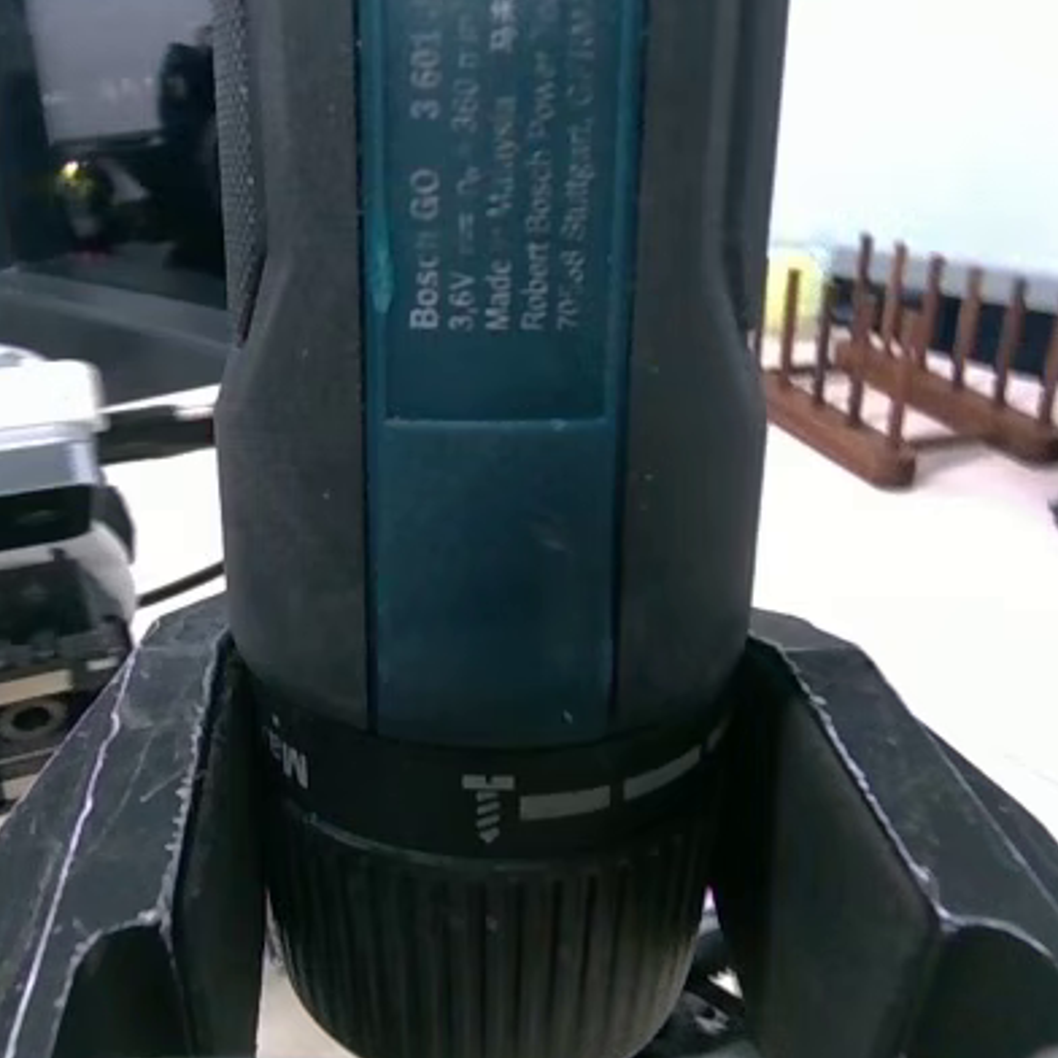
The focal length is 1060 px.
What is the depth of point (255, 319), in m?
0.065
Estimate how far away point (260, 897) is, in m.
0.079
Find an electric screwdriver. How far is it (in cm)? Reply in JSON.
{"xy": [497, 79], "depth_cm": 5.8}
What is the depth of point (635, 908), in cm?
7.4
